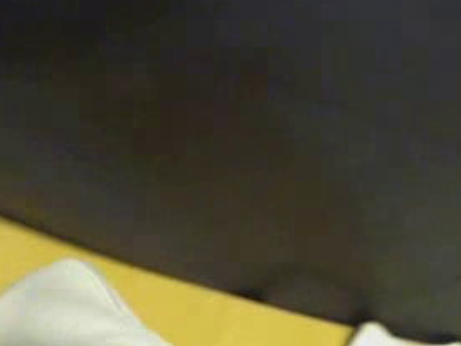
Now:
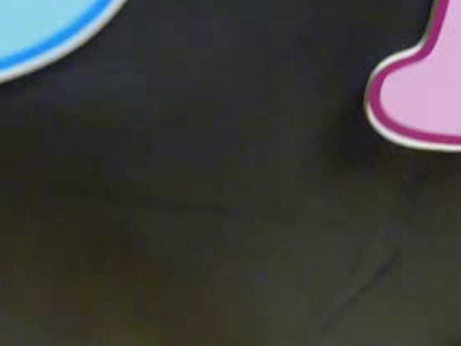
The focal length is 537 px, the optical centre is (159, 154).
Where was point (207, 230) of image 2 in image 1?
[391, 152]
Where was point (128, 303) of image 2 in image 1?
[276, 214]
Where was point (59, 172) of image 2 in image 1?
[258, 61]
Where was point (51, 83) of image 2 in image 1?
out of view
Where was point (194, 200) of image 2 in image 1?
[390, 117]
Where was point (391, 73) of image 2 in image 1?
out of view
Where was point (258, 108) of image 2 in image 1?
out of view
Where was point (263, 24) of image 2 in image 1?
out of view
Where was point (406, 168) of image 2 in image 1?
out of view
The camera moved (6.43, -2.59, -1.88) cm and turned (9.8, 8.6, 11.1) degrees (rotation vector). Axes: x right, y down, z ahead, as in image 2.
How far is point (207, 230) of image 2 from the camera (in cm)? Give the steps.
In image 1: (391, 152)
Lens distortion: too large to triangulate
Depth by eye ≈ 33.5 cm
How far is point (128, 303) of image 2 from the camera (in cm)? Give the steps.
In image 1: (276, 214)
Lens distortion: too large to triangulate
Depth by eye ≈ 38.8 cm
